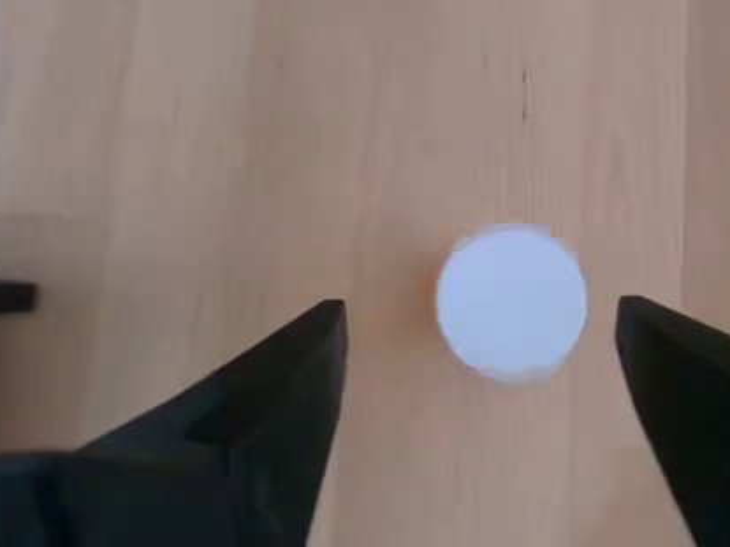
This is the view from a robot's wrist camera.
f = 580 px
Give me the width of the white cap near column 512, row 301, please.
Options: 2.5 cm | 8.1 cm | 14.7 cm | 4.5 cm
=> 4.5 cm
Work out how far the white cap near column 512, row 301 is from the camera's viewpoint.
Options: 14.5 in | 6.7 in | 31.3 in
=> 6.7 in
